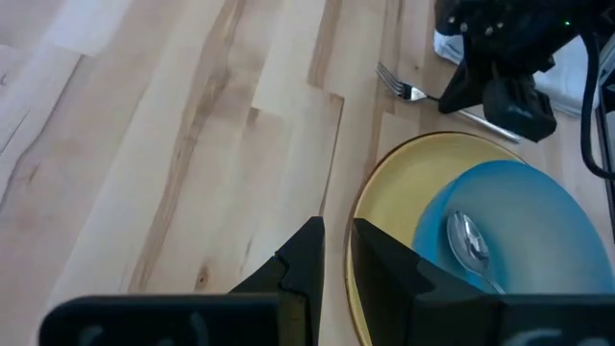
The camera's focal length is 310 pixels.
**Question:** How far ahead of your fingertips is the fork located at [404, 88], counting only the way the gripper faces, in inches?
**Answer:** 11.0 in

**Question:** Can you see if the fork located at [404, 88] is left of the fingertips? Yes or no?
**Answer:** no

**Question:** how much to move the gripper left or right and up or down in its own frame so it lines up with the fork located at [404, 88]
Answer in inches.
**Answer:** 3.9 in right and 1.1 in up

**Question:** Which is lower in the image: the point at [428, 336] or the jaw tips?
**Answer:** the point at [428, 336]

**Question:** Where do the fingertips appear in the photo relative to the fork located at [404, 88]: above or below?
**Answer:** below

